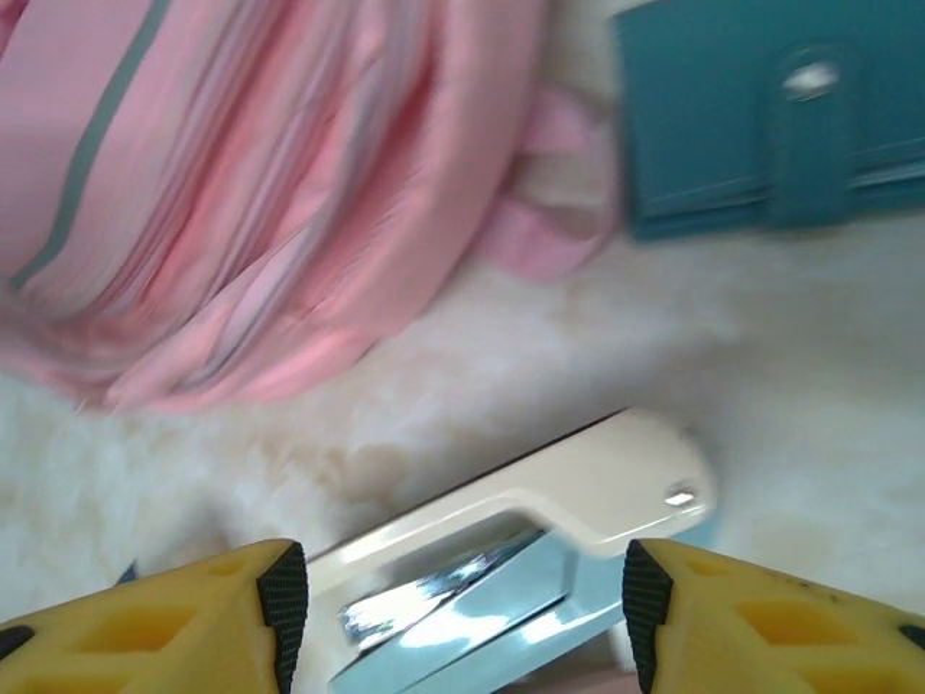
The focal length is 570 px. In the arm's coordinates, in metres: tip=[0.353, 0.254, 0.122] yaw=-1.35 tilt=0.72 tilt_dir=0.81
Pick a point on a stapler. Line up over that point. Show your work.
Stapler: pixel (578, 506)
Going straight down, the gripper lands at: (576, 510)
Offset right in the picture ≈ 0.000 m
Offset up in the picture ≈ 0.001 m
Picture right, in the arm's axes = (cos(yaw), sin(yaw)) = (cos(-1.35), sin(-1.35)) = (0.219, -0.976)
Picture up, in the arm's axes = (-sin(yaw), cos(yaw)) = (0.976, 0.219)
Move = offset right · picture right + offset up · picture up = 0.000 · (0.219, -0.976) + 0.001 · (0.976, 0.219) = (0.001, 0.000) m
Target = tip + move = (0.353, 0.254) + (0.001, 0.000) = (0.354, 0.254) m
Distance to move = √(0.001² + 0.000²) = 0.001 m
Lined up before the move (within 0.02 m)? 0.001 < 0.02, so yes
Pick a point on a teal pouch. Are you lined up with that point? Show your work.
Teal pouch: pixel (766, 123)
Going straight down, the gripper lands at: (576, 510)
Offset right in the picture ≈ 0.055 m
Offset up in the picture ≈ 0.113 m
Picture right, in the arm's axes = (cos(yaw), sin(yaw)) = (cos(-1.35), sin(-1.35)) = (0.219, -0.976)
Picture up, in the arm's axes = (-sin(yaw), cos(yaw)) = (0.976, 0.219)
Move = offset right · picture right + offset up · picture up = 0.055 · (0.219, -0.976) + 0.113 · (0.976, 0.219) = (0.122, -0.029) m
Target = tip + move = (0.353, 0.254) + (0.122, -0.029) = (0.475, 0.225) m
Distance to move = √(0.122² + (-0.029)²) = 0.125 m
Lined up (within 0.02 m)? 0.125 ≥ 0.02, so no
